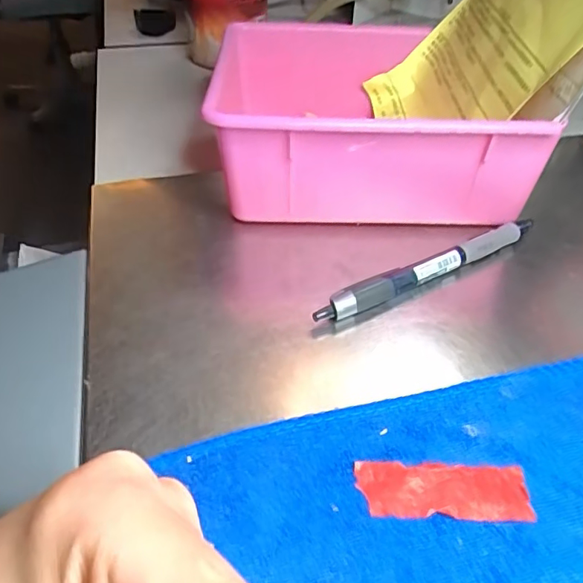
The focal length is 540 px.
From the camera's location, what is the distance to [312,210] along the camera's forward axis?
0.29 metres

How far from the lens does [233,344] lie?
0.774 ft

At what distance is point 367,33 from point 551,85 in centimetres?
15.2

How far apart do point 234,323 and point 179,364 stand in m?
0.03

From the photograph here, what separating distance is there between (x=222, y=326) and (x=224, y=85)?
0.428 ft

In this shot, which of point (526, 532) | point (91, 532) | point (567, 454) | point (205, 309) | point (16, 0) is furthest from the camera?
point (16, 0)

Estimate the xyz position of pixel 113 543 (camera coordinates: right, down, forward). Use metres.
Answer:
(-0.033, 0.047, 0.100)

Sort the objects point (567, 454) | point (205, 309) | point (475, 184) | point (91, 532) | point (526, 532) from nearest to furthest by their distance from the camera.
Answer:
point (91, 532)
point (526, 532)
point (567, 454)
point (205, 309)
point (475, 184)

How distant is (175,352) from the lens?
23.3cm

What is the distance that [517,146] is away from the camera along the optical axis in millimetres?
258

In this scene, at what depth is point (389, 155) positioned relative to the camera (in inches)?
10.40

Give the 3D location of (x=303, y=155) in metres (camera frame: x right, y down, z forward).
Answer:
(0.006, -0.066, 0.263)

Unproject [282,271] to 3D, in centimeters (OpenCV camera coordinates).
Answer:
(-0.5, -1.0, 27.0)

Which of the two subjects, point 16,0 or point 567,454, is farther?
point 16,0

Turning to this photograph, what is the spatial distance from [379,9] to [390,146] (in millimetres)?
352

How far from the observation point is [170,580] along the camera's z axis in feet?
0.31

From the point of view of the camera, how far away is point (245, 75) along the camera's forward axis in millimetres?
378

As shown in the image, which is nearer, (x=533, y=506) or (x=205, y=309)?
(x=533, y=506)

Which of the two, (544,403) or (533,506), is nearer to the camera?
(533,506)

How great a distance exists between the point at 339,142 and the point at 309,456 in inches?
5.72

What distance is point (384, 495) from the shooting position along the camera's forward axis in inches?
7.23

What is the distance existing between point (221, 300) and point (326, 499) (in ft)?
0.35

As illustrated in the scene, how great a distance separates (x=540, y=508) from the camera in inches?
7.14
